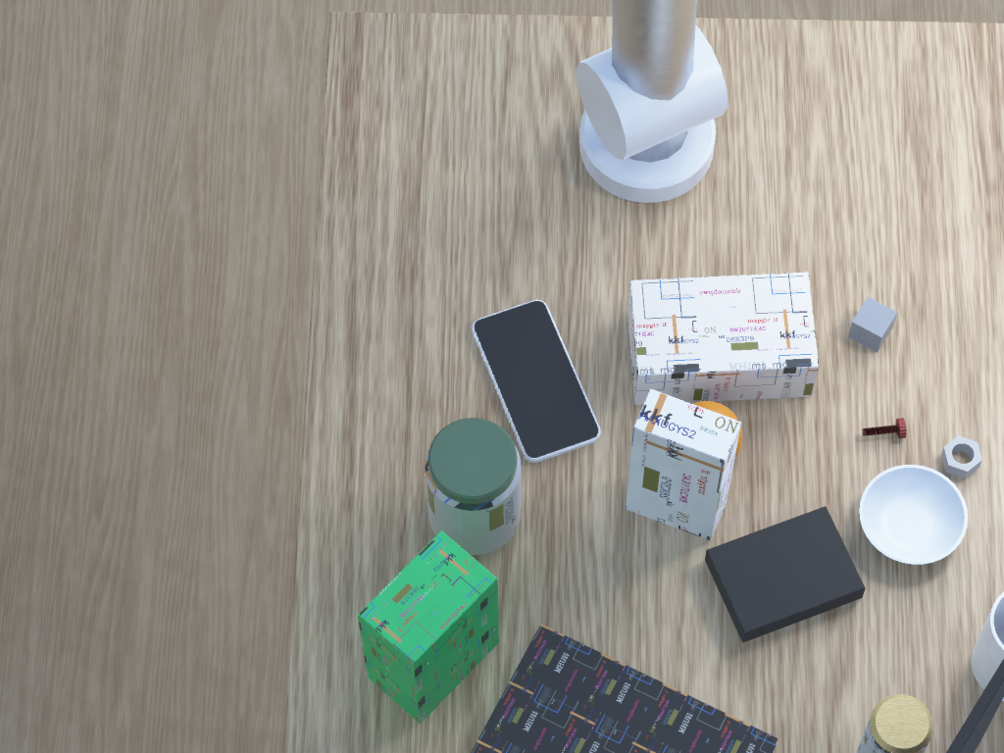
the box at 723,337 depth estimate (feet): 7.9
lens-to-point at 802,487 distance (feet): 7.9
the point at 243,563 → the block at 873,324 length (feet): 3.3
